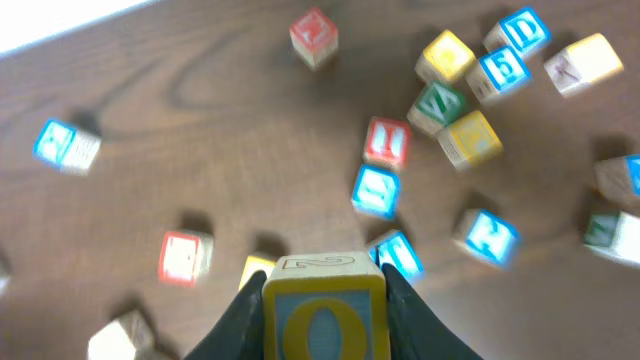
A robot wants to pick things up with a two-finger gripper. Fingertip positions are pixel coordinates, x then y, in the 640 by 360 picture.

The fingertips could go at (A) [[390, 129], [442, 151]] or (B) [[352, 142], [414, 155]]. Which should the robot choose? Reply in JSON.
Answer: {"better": "B", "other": "finger_hits_object"}

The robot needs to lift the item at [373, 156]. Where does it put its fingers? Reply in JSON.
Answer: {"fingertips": [[353, 139], [414, 155]]}

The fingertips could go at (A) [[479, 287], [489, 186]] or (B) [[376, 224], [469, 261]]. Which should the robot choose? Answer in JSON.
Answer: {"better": "A", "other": "finger_hits_object"}

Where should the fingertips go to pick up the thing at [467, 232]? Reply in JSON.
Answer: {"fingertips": [[456, 188], [491, 283]]}

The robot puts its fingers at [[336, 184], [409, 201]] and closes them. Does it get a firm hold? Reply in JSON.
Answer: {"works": true}

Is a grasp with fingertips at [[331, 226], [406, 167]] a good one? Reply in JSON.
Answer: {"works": false, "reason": "blocked"}

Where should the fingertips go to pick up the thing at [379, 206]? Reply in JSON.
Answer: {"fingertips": [[342, 184], [405, 201]]}

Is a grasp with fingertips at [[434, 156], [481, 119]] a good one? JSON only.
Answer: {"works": true}

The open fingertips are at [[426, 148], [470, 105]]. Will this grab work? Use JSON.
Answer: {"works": true}

